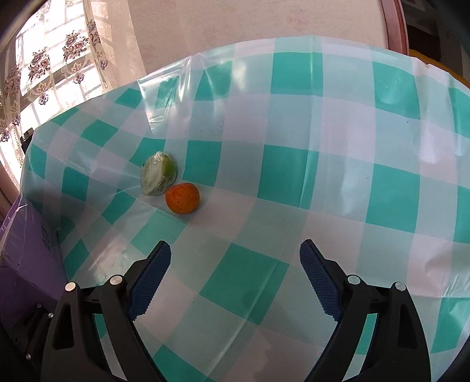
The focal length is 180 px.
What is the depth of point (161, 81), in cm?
26.9
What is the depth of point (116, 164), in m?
0.247
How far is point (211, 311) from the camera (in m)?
0.121
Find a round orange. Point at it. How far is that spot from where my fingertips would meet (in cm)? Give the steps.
Where the fingertips would meet: pixel (237, 244), depth ≈ 12.9 cm
Round orange: pixel (181, 198), depth ≈ 18.4 cm
Forward = object depth − fingertip depth = 18.4 − 12.9 = 5.5 cm
Right of the fingertips ≈ -5.8 cm
Down from the fingertips ≈ -3.3 cm
Total distance = √(forward² + right² + down²) = √(5.5² + (-5.8)² + (-3.3)²) = 8.6 cm
